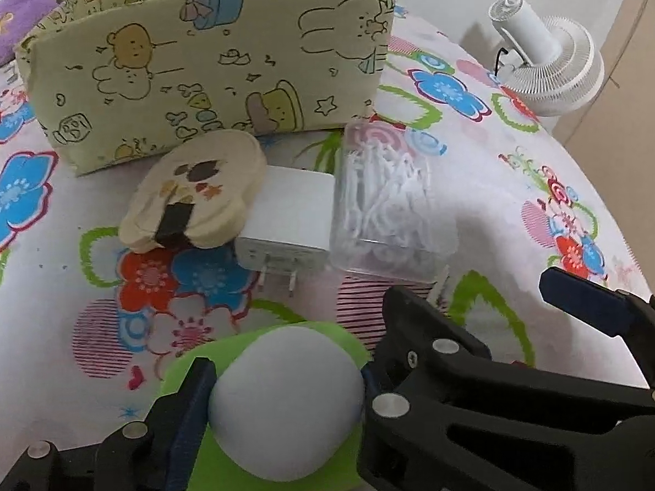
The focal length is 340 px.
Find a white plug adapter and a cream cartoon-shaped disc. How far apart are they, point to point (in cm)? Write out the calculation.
White plug adapter: at (289, 219), depth ~ 14.2 cm
Cream cartoon-shaped disc: at (198, 194), depth ~ 14.6 cm
Difference across the image ~ 4.3 cm
Depth difference = 14.6 - 14.2 = 0.4 cm
Straight-line distance = sqrt(difference across the image**2 + depth difference**2) = sqrt(4.3**2 + 0.4**2) = 4.3 cm
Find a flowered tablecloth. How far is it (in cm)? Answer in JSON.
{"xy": [6, 279], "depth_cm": 14.7}
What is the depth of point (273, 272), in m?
0.156
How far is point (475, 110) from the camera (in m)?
0.245
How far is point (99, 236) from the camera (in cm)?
16.3
